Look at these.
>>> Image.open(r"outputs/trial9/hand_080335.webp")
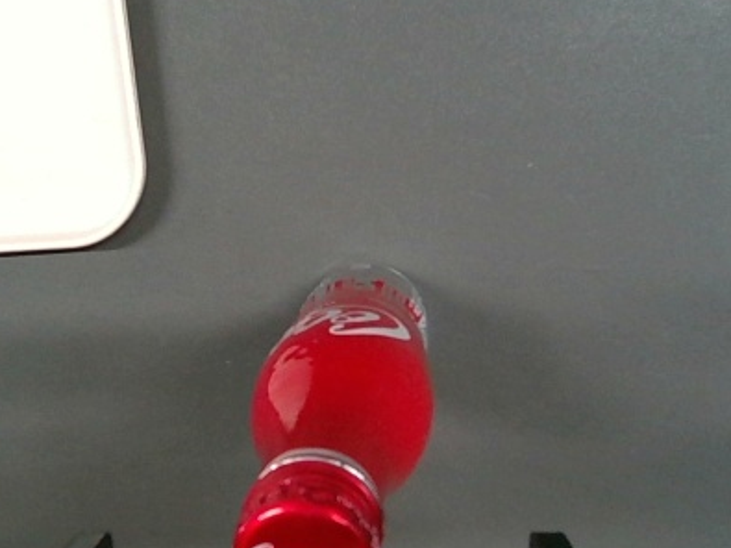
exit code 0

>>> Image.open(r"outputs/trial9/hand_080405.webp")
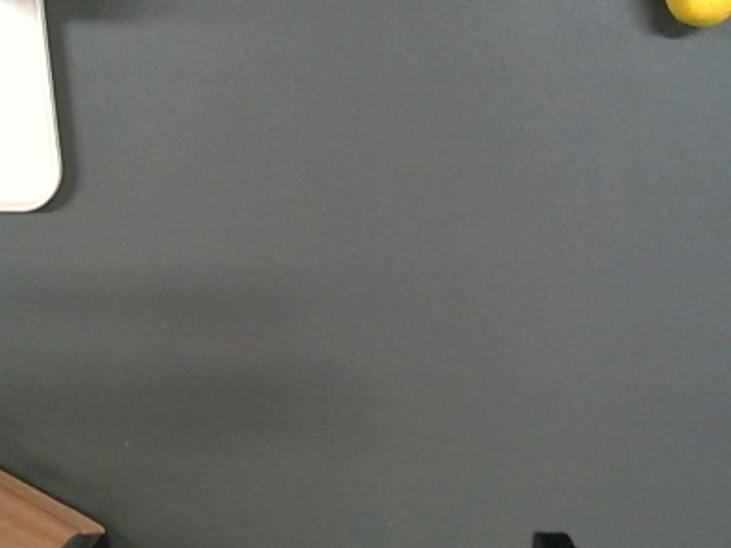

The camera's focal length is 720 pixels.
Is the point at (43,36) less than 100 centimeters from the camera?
Yes.
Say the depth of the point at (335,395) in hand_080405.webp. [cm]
55.8 centimeters.
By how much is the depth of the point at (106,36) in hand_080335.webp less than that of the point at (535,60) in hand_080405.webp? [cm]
20.3 centimeters.
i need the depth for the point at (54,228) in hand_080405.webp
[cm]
54.1 centimeters.
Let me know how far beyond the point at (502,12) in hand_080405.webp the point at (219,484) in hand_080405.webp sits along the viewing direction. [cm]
9.9 centimeters.
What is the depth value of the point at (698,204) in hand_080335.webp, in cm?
29.1 centimeters.
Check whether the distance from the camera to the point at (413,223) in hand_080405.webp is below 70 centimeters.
Yes.
